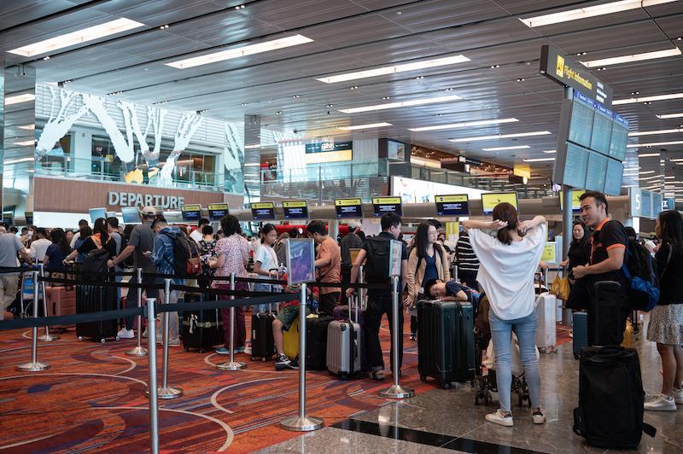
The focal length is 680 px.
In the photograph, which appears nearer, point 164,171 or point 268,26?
point 268,26

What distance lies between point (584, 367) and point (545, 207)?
13.8 metres

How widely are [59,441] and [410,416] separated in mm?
2377

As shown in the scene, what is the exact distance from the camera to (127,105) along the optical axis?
25.5 m

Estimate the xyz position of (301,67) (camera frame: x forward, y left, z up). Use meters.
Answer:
(17.05, 1.00, 4.02)

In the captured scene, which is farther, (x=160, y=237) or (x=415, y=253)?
(x=160, y=237)

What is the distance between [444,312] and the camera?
5836 mm

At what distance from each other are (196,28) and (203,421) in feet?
35.8

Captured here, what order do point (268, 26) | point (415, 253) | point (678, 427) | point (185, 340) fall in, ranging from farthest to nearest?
1. point (268, 26)
2. point (185, 340)
3. point (415, 253)
4. point (678, 427)

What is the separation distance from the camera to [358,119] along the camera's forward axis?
2405cm

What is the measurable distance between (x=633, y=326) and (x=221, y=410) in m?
6.99

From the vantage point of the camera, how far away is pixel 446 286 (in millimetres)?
6117

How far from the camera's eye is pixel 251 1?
483 inches

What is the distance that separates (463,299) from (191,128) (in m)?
23.8

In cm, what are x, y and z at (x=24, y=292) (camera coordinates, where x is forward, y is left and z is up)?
(1101, 517, -106)

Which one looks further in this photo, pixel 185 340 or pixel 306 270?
pixel 185 340

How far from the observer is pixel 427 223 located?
6.46m

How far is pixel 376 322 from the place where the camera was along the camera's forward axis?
629 centimetres

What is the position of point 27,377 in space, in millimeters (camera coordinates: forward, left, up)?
(6398, 2970, -1427)

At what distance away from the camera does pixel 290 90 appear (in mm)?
19797

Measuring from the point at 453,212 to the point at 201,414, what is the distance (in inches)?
523

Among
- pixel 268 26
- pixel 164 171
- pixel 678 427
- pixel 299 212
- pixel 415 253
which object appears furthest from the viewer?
pixel 164 171

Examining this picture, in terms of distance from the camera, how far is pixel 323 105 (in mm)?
21812
